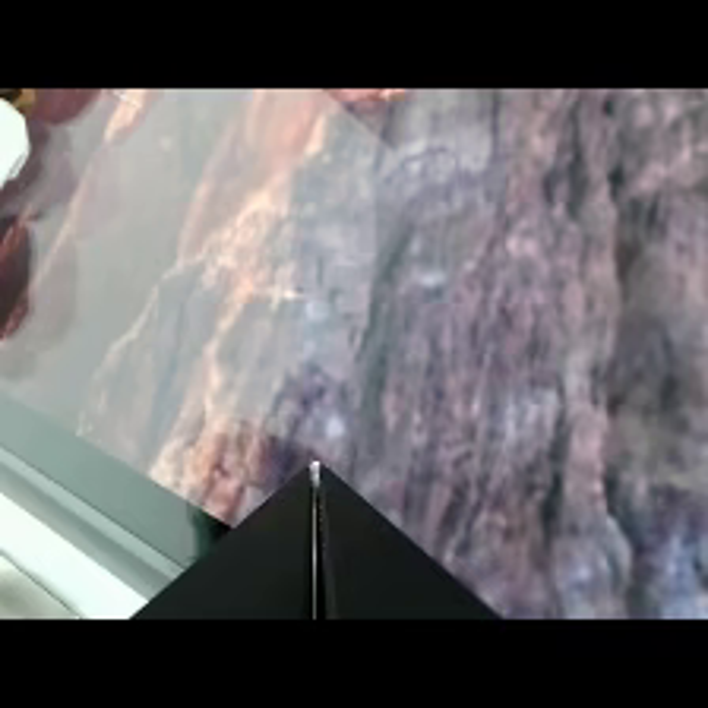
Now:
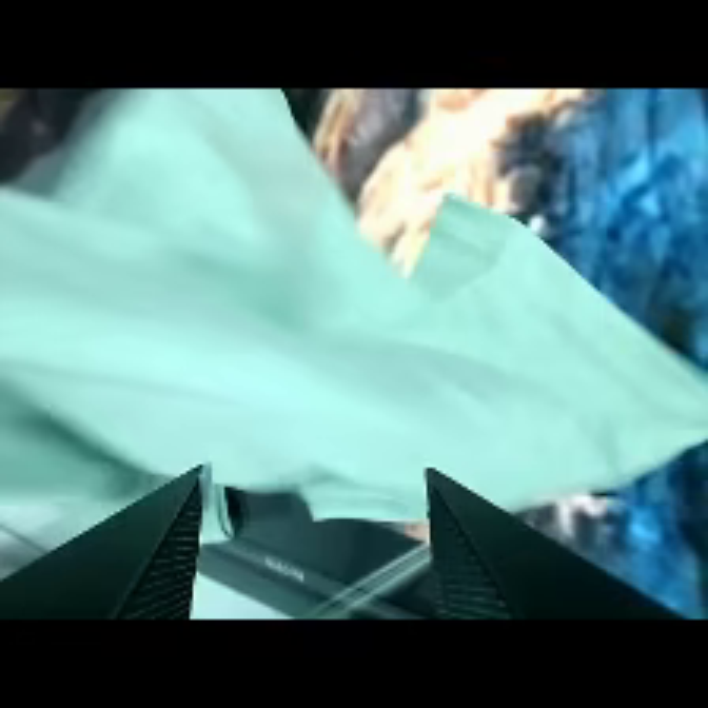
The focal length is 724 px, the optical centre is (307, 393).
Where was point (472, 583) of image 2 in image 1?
on the gripper
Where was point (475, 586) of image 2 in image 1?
on the gripper
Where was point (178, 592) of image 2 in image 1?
on the gripper
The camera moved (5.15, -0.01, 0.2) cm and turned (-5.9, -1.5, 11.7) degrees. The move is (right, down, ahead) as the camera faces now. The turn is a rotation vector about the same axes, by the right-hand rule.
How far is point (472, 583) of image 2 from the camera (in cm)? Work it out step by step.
In image 1: it moves with the camera, so can't triangulate
Estimated depth ≈ 14.2 cm
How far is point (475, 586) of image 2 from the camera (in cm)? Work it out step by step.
In image 1: it moves with the camera, so can't triangulate
Estimated depth ≈ 14.0 cm
